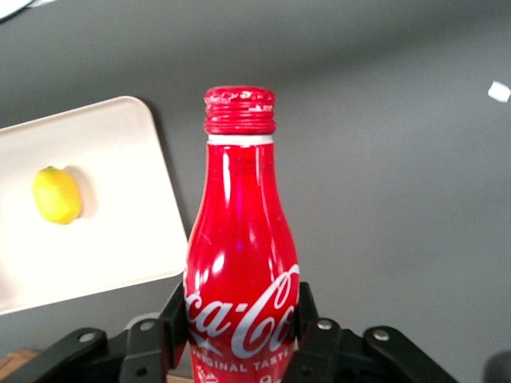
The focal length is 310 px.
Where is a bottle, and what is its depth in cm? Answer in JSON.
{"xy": [242, 271], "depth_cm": 11.1}
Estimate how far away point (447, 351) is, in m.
0.47
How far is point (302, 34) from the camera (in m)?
0.42
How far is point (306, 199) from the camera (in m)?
0.44
